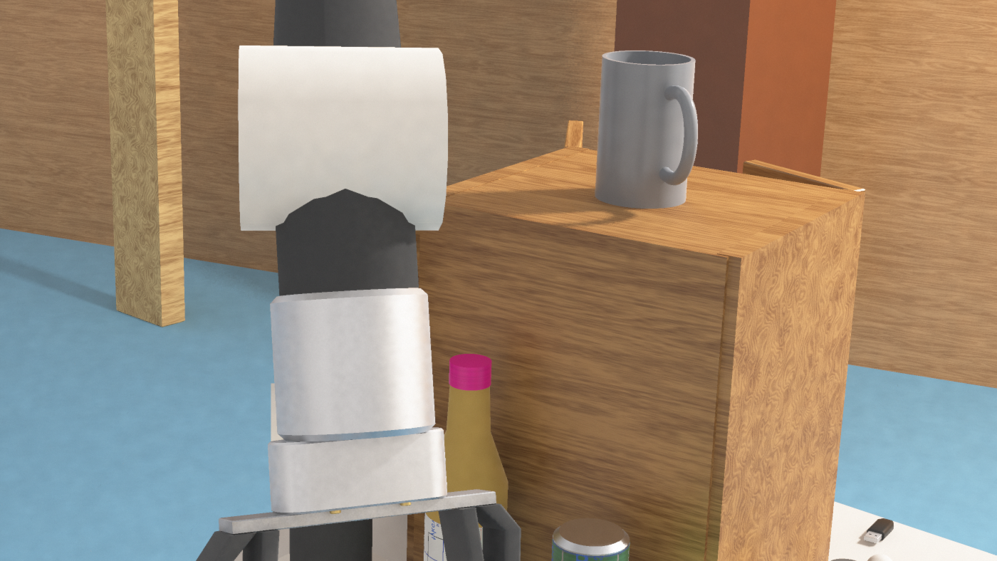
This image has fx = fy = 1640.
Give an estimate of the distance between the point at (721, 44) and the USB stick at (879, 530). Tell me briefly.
My estimate is 1.97m.
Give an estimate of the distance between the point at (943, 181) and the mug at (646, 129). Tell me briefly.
My estimate is 2.92m.
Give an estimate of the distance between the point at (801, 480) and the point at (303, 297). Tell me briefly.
My estimate is 0.66m.
